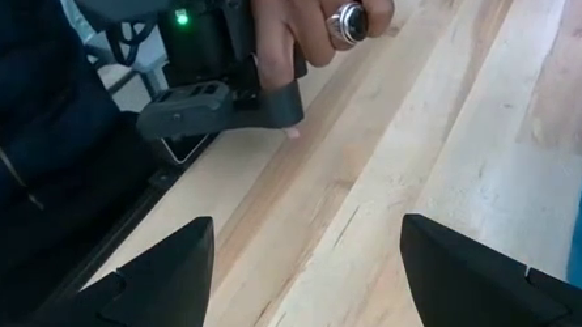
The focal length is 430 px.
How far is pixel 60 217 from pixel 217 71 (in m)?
0.496

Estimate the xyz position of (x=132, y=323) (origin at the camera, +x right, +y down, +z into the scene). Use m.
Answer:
(-0.022, 0.022, 0.058)

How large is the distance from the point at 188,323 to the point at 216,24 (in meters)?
0.209

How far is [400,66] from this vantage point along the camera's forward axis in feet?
1.295

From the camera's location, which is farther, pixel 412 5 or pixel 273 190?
pixel 412 5

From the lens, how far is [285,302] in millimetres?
258

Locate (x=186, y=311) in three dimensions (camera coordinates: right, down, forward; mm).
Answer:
(-20, 28, 80)

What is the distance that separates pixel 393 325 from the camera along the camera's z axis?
0.235m

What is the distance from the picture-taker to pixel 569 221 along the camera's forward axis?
0.832 feet

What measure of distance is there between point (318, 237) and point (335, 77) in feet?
0.584

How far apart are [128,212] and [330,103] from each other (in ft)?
0.638

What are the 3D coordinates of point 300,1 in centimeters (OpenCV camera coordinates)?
(0.5, -9.0, 23.9)

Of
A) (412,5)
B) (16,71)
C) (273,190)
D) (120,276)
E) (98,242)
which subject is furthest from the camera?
(16,71)

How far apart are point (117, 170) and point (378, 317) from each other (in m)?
0.552

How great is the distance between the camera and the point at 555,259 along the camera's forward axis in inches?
9.44

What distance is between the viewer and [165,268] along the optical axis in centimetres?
7.4

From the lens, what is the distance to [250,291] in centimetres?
26.9

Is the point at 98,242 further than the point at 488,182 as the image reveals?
Yes

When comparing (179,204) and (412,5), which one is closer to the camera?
(179,204)

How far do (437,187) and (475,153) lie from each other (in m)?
0.041

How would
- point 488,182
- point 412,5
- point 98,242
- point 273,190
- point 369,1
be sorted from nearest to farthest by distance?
point 369,1 < point 488,182 < point 273,190 < point 98,242 < point 412,5

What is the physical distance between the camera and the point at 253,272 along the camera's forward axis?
27.8 centimetres

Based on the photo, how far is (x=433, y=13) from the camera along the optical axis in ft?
1.455
